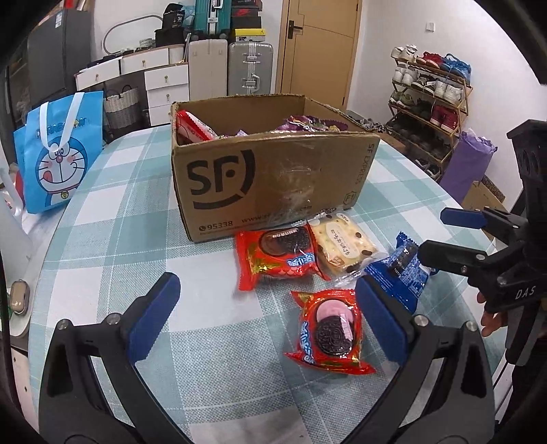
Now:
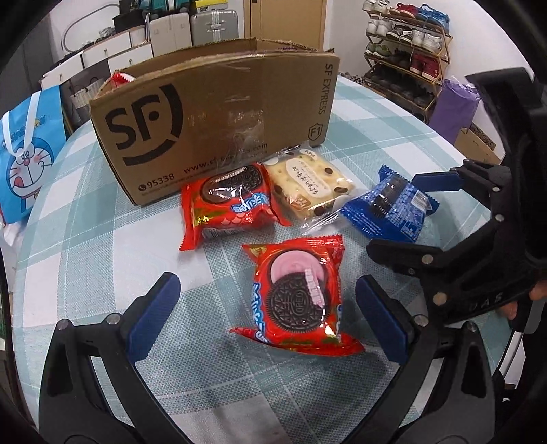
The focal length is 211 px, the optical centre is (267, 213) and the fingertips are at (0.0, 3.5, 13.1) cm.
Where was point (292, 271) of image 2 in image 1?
[332, 314]
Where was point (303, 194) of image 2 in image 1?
[338, 255]
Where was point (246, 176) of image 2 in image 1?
[299, 236]
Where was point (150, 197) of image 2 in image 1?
[206, 237]
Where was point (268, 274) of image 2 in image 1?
[314, 315]
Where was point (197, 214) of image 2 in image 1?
[258, 263]
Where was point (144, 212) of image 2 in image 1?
[197, 249]
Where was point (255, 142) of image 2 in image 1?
[303, 204]
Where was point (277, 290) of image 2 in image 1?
[320, 327]
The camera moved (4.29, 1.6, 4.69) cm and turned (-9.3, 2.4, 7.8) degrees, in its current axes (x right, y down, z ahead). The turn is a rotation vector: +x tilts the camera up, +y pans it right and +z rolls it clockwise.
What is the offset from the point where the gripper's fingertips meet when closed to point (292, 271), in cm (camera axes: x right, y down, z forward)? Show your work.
Match in image 1: (332, 314)
Lens distortion: too large to triangulate
Depth ≈ 13.1 cm
Right of the camera = (x - centre x) · depth / focal length = (292 - 267) · 13.1 / 211 = 1.6 cm
Down from the camera = (y - centre y) · depth / focal length = (271 - 213) · 13.1 / 211 = 3.6 cm
From the fingertips = (right, down, depth) - fingertips = (1.6, 3.6, 13.1) - (0.0, 3.5, 13.1) = (1.6, 0.1, 0.0) cm
Would the fingertips close on that exact spot? yes
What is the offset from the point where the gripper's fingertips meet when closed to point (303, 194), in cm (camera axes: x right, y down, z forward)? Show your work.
Match in image 1: (338, 255)
Lens distortion: too large to triangulate
Depth ≈ 19.6 cm
Right of the camera = (x - centre x) · depth / focal length = (303 - 267) · 19.6 / 211 = 3.3 cm
Down from the camera = (y - centre y) · depth / focal length = (194 - 213) · 19.6 / 211 = -1.8 cm
From the fingertips = (right, down, depth) - fingertips = (3.3, -1.8, 19.6) - (0.0, 3.5, 13.1) = (3.3, -5.3, 6.5) cm
Would the fingertips close on that exact spot? no
